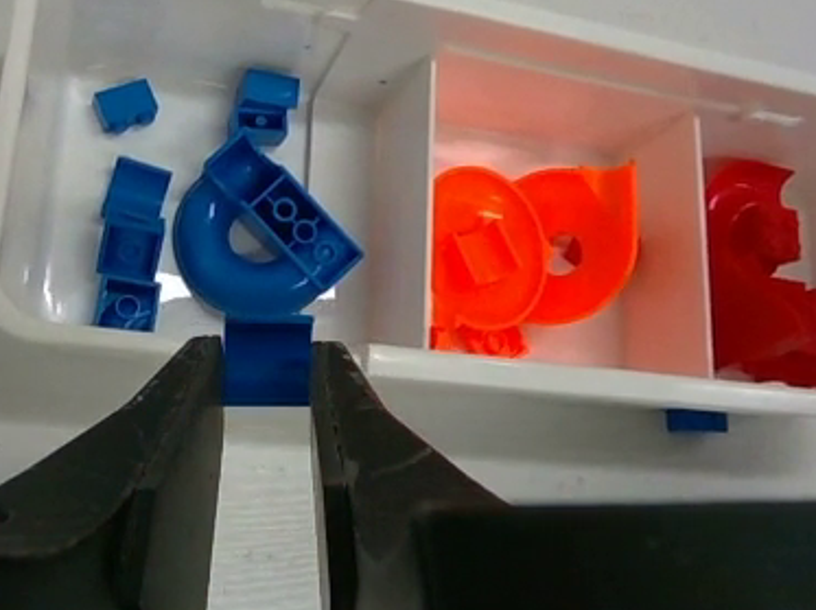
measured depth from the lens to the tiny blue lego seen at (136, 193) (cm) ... 24
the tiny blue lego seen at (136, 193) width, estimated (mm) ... 15
